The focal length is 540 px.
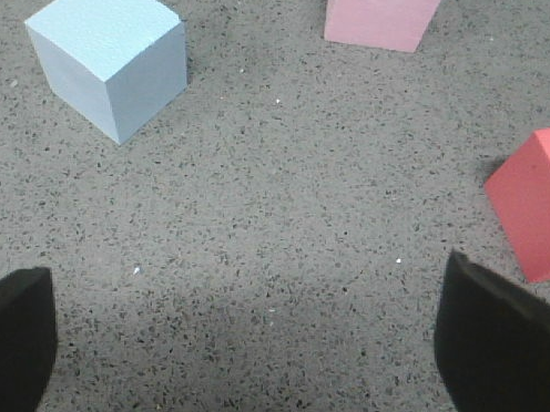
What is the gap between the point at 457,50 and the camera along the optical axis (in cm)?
37.7

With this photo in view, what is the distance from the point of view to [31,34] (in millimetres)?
283

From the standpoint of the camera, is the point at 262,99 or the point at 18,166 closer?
the point at 18,166

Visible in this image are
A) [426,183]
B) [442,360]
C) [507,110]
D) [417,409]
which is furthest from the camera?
[507,110]

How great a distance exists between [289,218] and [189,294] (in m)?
0.07

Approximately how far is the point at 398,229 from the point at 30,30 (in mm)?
228

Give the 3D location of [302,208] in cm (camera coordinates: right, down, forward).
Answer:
(1.6, 0.2, 31.3)

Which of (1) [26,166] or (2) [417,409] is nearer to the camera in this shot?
(2) [417,409]

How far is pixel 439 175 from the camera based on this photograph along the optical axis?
0.33 metres

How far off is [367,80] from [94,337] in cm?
22.9

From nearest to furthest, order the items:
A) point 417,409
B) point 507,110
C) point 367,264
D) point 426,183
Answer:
point 417,409 < point 367,264 < point 426,183 < point 507,110

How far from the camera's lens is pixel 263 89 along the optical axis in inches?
13.67

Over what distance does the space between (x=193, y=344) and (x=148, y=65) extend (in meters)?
0.15

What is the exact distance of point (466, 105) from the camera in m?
0.36

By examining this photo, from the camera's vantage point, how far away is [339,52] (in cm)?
36.7

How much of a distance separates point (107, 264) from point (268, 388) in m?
0.10

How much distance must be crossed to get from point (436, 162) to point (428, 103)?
0.04 m

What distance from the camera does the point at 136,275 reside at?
287mm

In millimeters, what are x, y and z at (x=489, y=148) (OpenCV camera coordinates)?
(132, -36, 344)

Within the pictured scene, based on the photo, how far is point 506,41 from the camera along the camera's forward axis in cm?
38.5

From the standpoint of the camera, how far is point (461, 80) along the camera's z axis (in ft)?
1.20

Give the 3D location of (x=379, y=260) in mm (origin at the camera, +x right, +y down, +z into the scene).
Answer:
(57, 30, 305)

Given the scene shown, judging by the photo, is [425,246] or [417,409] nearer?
[417,409]
